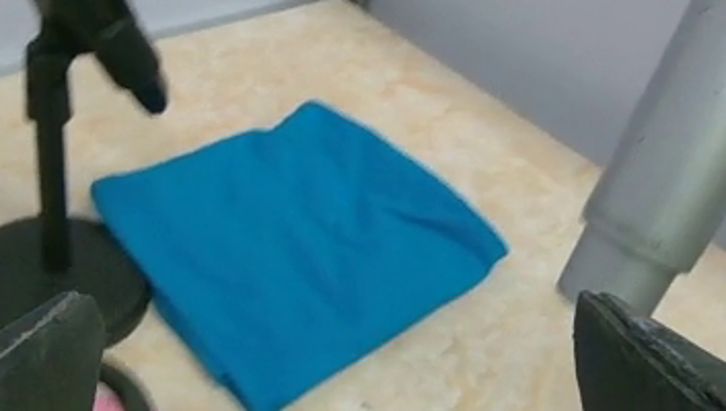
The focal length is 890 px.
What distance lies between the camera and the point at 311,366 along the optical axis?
1.725 feet

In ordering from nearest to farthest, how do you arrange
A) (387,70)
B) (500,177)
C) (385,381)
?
(385,381), (500,177), (387,70)

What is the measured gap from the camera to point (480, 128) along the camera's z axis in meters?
0.811

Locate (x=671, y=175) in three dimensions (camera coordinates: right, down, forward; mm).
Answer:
(73, -7, 212)

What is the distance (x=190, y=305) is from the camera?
534 millimetres

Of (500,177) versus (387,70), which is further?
(387,70)

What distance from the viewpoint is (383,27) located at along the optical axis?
0.926 meters

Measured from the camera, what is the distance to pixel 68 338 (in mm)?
129

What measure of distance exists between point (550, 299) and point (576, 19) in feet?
1.057

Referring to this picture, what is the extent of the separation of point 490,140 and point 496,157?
2.4 centimetres

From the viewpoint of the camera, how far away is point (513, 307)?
63.0 centimetres

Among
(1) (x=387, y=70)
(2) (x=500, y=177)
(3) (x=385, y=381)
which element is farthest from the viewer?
(1) (x=387, y=70)

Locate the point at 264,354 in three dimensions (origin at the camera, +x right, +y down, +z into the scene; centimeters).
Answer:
(-5.9, 8.8, 52.3)

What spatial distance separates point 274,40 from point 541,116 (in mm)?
281

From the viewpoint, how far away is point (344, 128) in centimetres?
70.1

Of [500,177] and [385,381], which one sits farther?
[500,177]

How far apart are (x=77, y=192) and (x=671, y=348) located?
55.1 centimetres

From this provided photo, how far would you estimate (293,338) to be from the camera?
536 millimetres

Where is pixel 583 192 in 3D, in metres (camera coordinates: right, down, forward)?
(0.188, -0.011, 0.768)

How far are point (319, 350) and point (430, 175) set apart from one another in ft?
0.619

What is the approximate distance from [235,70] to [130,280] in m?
0.301

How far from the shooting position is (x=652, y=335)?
0.407 feet
